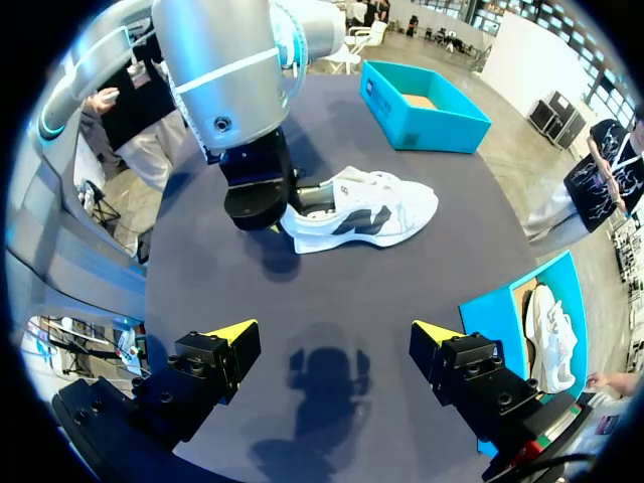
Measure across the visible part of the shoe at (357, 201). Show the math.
Physical size: about 12.3 cm
Edges: (355, 168), (361, 242)
Apparent size = sqrt((361 - 355)^2 + (242 - 168)^2) = 74 px
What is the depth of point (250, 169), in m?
0.201
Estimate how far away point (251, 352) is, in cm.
9.8
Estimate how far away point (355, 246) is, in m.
0.388
